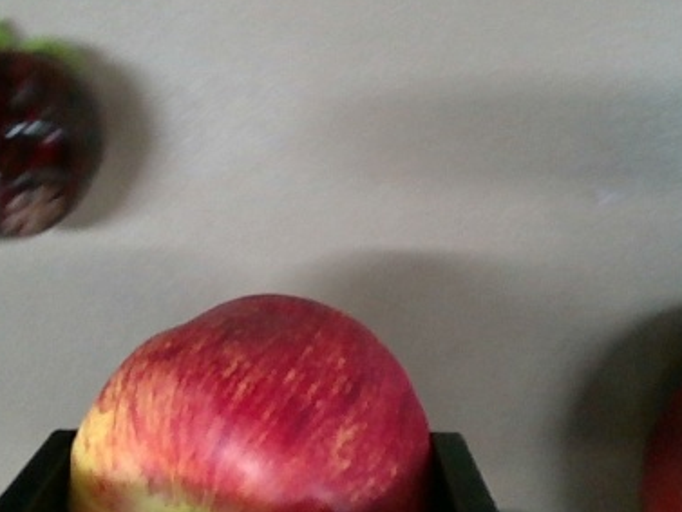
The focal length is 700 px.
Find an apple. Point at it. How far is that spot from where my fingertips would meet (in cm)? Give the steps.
Where the fingertips would meet: at (256, 480), depth ~ 16.4 cm
Apple: at (252, 453), depth ~ 11.3 cm
Forward = object depth - fingertip depth = 11.3 - 16.4 = -5.1 cm
Right of the fingertips ~ 0.3 cm
Down from the fingertips ~ -2.4 cm
Total distance = sqrt(forward**2 + right**2 + down**2) = sqrt((-5.1)**2 + 0.3**2 + (-2.4)**2) = 5.6 cm
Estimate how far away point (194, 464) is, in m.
0.11
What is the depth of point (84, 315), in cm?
24.6
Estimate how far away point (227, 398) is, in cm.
11.6
